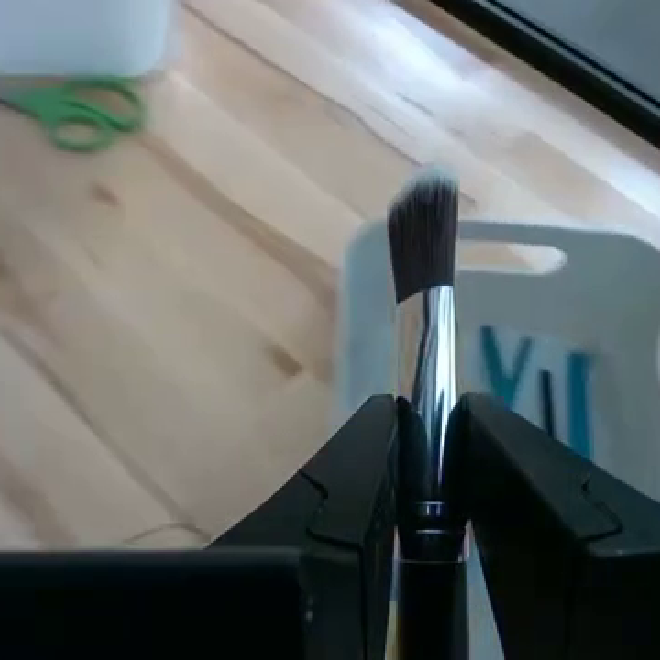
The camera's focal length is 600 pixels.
how far is the silver ferrule located at x=426, y=323 off the gripper centerline, left or right in millimetres? Roughly is fine. Digits only. Use signs: + is left.
=> 3
Distance from the end of the fingers to the white bin located at x=13, y=37, please. In millimetres, please. Roughly is fine. Digits only.
=> 360
How far above or below the gripper's pointing line is the silver ferrule located at x=426, y=323 in the wrist camera image in millimetres? Roughly is fine. Digits only. Count up as positive.
=> 21
